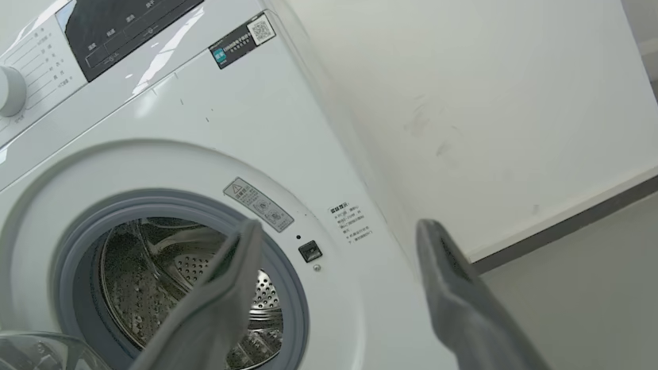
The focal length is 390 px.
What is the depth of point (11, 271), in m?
0.513
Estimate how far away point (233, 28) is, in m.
0.387
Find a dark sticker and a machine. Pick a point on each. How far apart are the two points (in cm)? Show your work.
Dark sticker: pixel (241, 38), depth: about 38.8 cm
Machine: pixel (186, 126), depth: about 41.7 cm
Gap in the image plane: about 10.4 cm
Depth gap = 41.7 - 38.8 = 2.9 cm
Distance = sqrt(gap in the image plane^2 + depth gap^2) = sqrt(10.4^2 + 2.9^2) = 10.8 cm
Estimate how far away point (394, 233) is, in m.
0.443
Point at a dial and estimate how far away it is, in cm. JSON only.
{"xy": [4, 89], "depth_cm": 41.1}
